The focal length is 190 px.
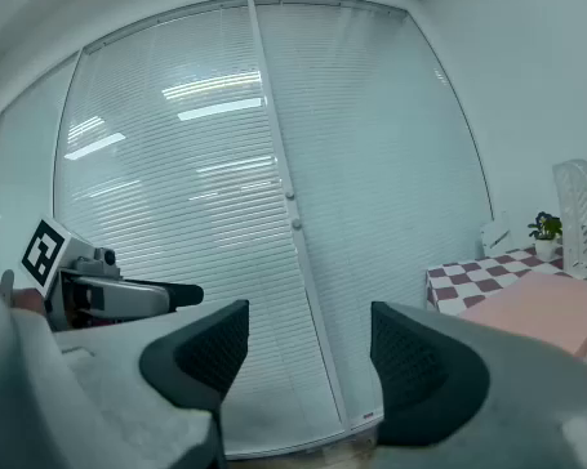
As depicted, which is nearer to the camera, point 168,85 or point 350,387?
point 168,85

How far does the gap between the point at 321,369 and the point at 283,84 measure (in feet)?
3.65

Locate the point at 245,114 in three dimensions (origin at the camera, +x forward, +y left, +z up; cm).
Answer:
(62.0, 18.0, 42.9)

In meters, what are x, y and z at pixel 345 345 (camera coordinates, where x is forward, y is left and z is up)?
(0.703, -0.192, -0.438)

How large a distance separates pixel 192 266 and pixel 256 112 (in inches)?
22.73

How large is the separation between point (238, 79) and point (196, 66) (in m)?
0.20

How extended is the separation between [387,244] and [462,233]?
17.88 inches

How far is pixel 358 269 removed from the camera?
2.303 ft

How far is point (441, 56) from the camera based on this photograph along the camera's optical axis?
0.69m

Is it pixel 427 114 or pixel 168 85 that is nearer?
pixel 168 85

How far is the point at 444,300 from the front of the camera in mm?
443

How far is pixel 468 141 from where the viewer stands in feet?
2.46

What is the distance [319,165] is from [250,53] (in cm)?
57.7

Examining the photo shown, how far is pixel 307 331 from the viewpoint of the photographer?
0.66 meters

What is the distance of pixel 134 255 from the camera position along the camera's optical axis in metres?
0.60

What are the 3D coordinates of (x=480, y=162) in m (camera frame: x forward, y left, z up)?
(0.755, -1.030, 0.369)

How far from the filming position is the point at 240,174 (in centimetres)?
62.6

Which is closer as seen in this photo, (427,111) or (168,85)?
(168,85)

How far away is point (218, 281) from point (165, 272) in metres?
0.19

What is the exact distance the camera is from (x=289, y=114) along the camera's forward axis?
64.9cm

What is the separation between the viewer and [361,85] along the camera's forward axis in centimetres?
67.3
